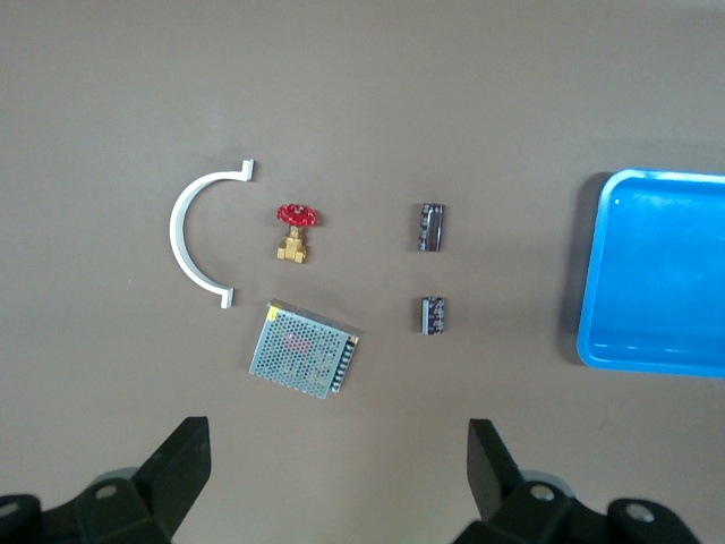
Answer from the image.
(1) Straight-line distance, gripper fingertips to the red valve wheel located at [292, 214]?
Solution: 428 millimeters.
